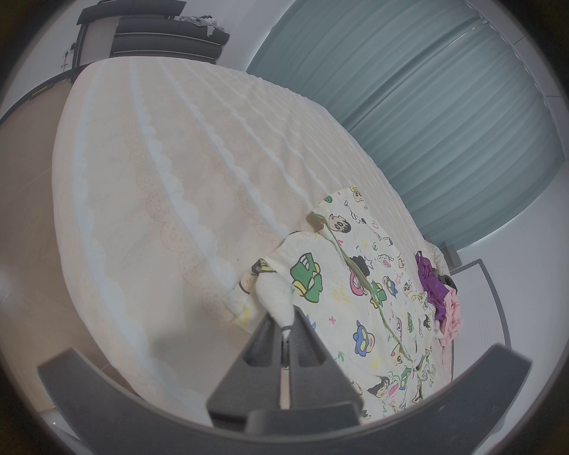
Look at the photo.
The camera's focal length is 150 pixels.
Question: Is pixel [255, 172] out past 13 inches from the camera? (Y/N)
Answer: N

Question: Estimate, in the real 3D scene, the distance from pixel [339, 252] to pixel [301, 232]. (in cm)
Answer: 6.4 centimeters

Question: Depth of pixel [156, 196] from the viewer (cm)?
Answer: 10.1 centimeters

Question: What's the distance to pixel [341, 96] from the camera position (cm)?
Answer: 111.9 centimeters

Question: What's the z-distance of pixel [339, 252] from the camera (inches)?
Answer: 7.3 inches

